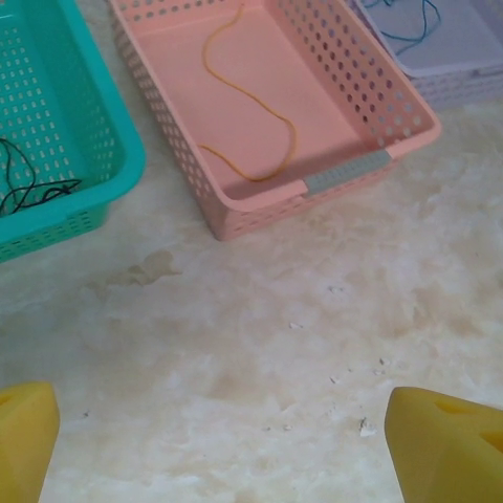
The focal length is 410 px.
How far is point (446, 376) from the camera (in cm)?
34.5
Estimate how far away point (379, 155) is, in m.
0.325
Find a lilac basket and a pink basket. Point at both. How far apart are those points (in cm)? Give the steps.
Lilac basket: at (458, 73), depth: about 38.4 cm
Pink basket: at (306, 57), depth: about 46.2 cm
Gap in the image plane: about 13.8 cm
Depth gap = 46.2 - 38.4 = 7.8 cm
Distance = sqrt(gap in the image plane^2 + depth gap^2) = sqrt(13.8^2 + 7.8^2) = 15.9 cm
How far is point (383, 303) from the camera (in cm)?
36.5
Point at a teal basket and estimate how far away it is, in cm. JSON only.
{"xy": [45, 96], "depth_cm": 40.6}
